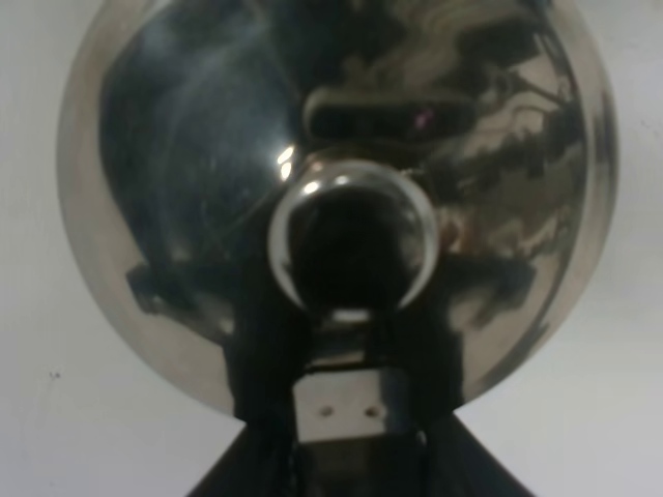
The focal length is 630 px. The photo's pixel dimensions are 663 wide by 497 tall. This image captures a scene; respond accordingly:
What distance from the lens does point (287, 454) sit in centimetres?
9.7

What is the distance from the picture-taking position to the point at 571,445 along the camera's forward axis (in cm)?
26.6

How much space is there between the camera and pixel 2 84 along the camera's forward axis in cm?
24.6

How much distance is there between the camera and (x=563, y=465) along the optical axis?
27.5 centimetres

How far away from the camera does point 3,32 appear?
0.242 metres

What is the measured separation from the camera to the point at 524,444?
28.5cm
